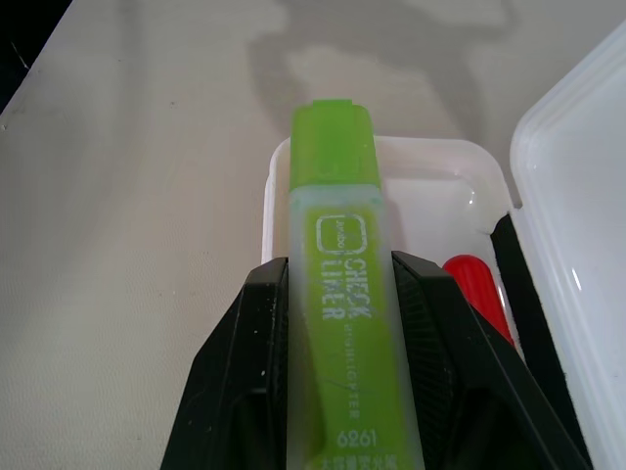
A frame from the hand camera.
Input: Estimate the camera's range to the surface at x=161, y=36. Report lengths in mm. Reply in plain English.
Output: The distance between the lens and the surface at x=161, y=36 is 194 millimetres.
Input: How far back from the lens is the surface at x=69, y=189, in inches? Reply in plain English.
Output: The surface at x=69, y=189 sits 5.9 inches from the camera.
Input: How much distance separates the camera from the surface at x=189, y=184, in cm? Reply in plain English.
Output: The surface at x=189, y=184 has a depth from the camera of 15.4 centimetres.
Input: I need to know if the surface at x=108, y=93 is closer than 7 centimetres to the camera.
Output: no
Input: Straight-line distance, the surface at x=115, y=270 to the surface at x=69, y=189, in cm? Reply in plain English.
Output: Measured point to point, the surface at x=115, y=270 and the surface at x=69, y=189 are 4.2 centimetres apart.
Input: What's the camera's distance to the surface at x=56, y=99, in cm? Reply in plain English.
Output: Looking through the camera, the surface at x=56, y=99 is about 17.2 centimetres away.
